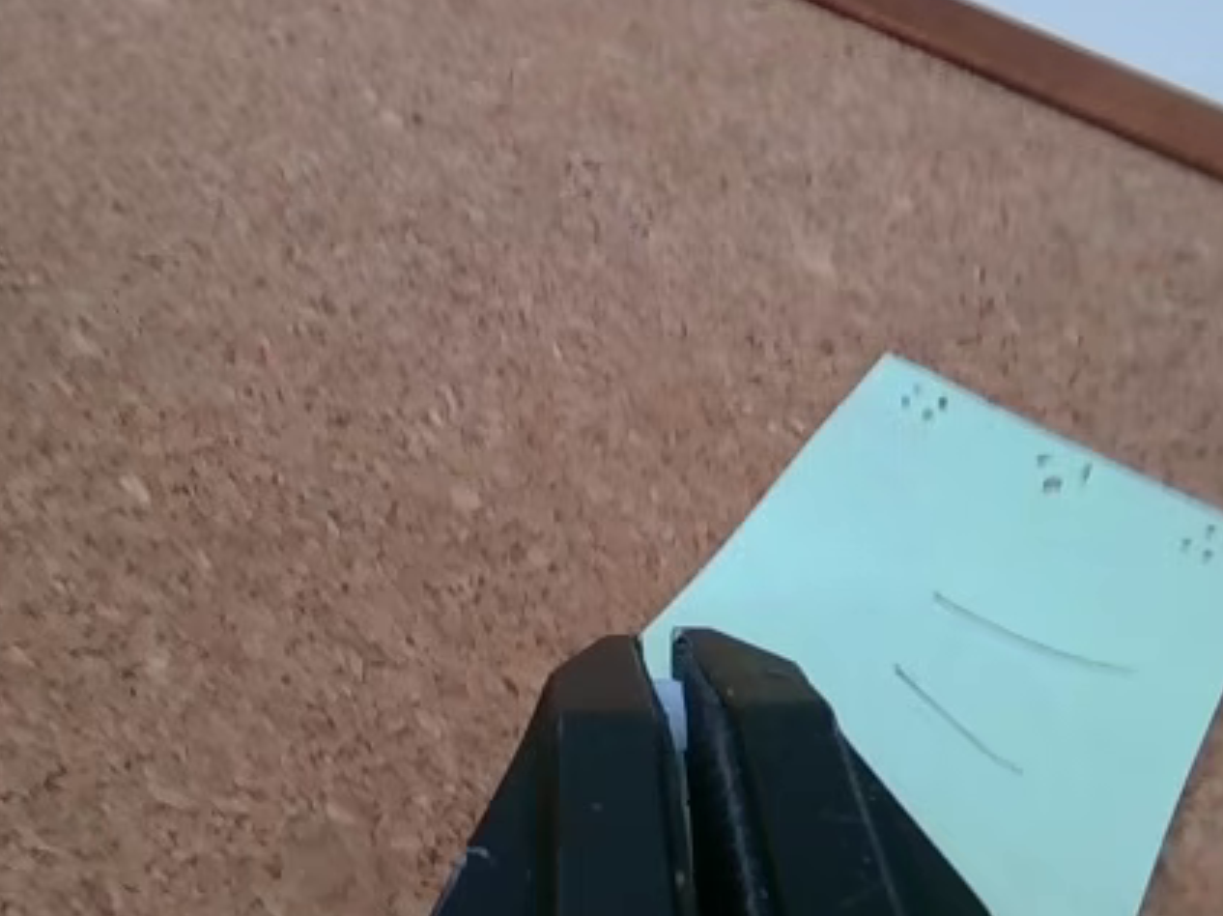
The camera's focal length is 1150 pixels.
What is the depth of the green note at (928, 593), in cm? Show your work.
Actual size ≈ 5.3 cm
Opposite edges: (787, 471), (1174, 807)
Size in pixels = √((1174 − 787)² + (807 − 471)²) = 513 px
Distance from the camera = focal length × actual size / size in pixels = 1150 × 5.3 / 513 = 11.9 cm
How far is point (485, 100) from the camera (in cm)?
17.5
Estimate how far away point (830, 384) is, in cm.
14.2
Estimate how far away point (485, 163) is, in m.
0.165
